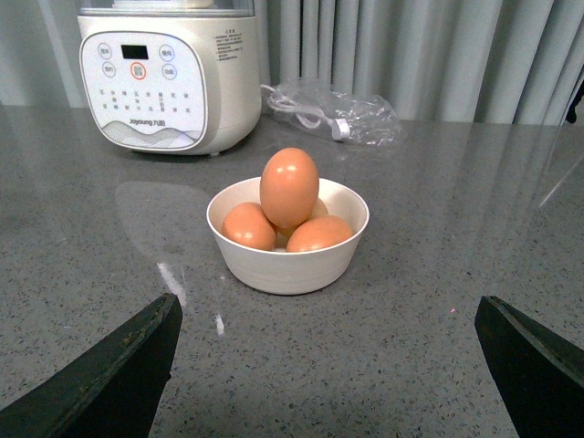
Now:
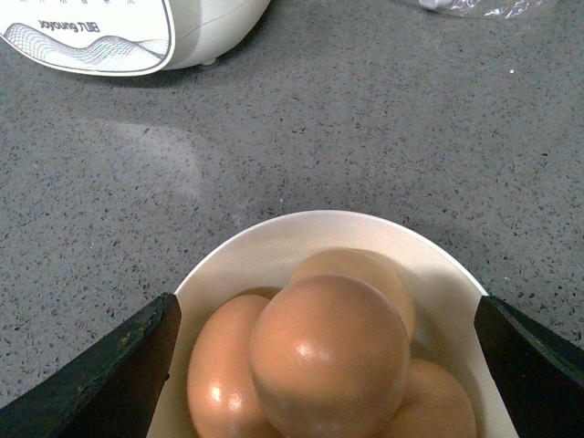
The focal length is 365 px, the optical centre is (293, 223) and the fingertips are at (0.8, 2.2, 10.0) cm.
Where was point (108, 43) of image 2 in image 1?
[167, 131]
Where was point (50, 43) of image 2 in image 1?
[131, 132]
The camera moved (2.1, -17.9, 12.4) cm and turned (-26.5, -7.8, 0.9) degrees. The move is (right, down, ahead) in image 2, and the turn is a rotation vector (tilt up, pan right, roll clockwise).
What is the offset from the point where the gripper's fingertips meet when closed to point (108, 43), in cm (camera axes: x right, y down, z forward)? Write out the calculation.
Match in image 1: (167, 131)
Lens distortion: small
Without the rotation = (167, 131) rotated by (26.5, 7.8, -0.9) degrees = (192, -78)
Parallax in y = -78 - 43 = -121 px
Pixels from centre = -78 - 223 = -301 px
Depth = (focal length * move down - pixels from centre * move ahead) / parallax = (365 * (-17.9) - (-301) * 12.4) / (-121) = (-6533.5 - (-3732.4)) / (-121) = -2801.1 / (-121) = 23.1 cm
Right of the camera: about -11.9 cm
Down from the camera: about -11.6 cm
From the fingertips = (right, down, depth) - fingertips = (-11.9, -11.6, 23.1) - (0.8, 2.2, 10.0) = (-12.7, -13.8, 13.1) cm
Would closing now pinch that exact spot? no
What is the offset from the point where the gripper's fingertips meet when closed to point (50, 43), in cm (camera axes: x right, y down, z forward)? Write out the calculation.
Match in image 1: (131, 132)
Lens distortion: small
Without the rotation = (131, 132) rotated by (26.5, 7.8, -0.9) degrees = (151, -72)
Parallax in y = -72 - 43 = -115 px
Pixels from centre = -72 - 223 = -295 px
Depth = (focal length * move down - pixels from centre * move ahead) / parallax = (365 * (-17.9) - (-295) * 12.4) / (-115) = (-6533.5 - (-3658)) / (-115) = -2875.5 / (-115) = 25.0 cm
Right of the camera: about -16.8 cm
Down from the camera: about -12.5 cm
From the fingertips = (right, down, depth) - fingertips = (-16.8, -12.5, 25.0) - (0.8, 2.2, 10.0) = (-17.6, -14.7, 15.0) cm
Would closing now pinch that exact spot? no
